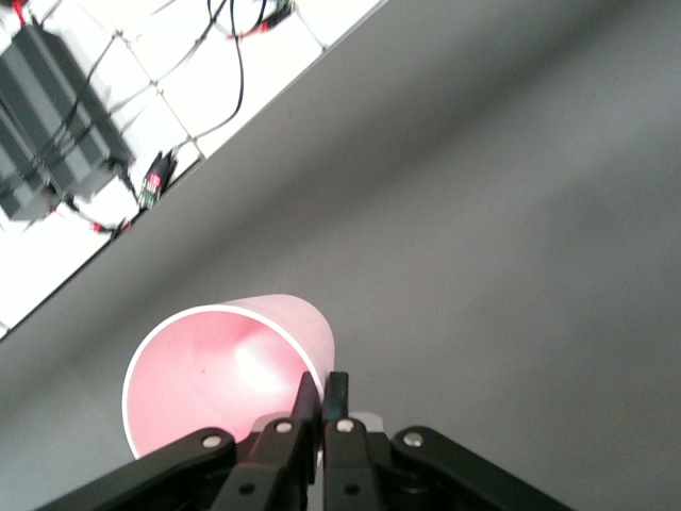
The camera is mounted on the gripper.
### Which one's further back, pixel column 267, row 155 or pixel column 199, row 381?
pixel column 267, row 155

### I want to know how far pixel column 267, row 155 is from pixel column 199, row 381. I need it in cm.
about 45 cm

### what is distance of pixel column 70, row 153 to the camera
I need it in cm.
about 62 cm

